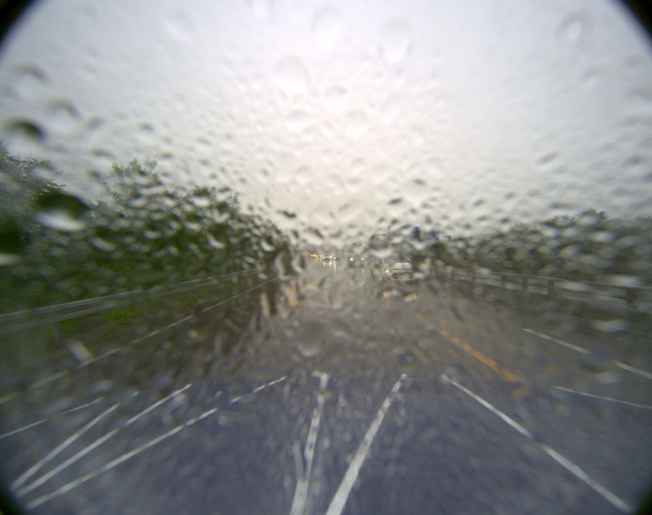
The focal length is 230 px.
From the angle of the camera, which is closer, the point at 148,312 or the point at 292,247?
the point at 148,312

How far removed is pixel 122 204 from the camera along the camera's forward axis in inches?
410

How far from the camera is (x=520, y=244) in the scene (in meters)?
45.2

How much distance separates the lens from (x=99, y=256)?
9353 millimetres

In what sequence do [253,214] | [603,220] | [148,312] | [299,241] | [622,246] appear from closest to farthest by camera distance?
[148,312], [253,214], [622,246], [603,220], [299,241]

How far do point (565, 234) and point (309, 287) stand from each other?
4662 cm

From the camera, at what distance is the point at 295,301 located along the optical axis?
28.1 feet

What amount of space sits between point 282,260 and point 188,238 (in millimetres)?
29740

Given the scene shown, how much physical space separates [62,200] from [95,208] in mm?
2722

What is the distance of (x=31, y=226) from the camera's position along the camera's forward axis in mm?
7174

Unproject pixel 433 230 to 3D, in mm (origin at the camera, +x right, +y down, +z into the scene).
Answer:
(31456, -8625, 67871)

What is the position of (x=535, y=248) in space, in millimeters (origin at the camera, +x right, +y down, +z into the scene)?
(37979, -2188, 41817)

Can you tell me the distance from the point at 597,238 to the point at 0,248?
176ft

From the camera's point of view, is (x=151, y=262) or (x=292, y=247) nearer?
(x=151, y=262)

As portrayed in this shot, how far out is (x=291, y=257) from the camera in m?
57.9

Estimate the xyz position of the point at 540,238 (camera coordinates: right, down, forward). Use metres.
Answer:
(39.24, -3.98, 42.10)

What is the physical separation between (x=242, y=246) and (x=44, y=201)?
590 inches

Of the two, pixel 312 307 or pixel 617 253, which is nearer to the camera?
pixel 312 307

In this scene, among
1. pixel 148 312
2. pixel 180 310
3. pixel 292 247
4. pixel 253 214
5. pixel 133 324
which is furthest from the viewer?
pixel 292 247

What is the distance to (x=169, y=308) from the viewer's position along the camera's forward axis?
283 inches

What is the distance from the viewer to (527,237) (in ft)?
150

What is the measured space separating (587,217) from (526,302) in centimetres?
4544

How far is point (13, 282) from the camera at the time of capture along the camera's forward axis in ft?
22.5
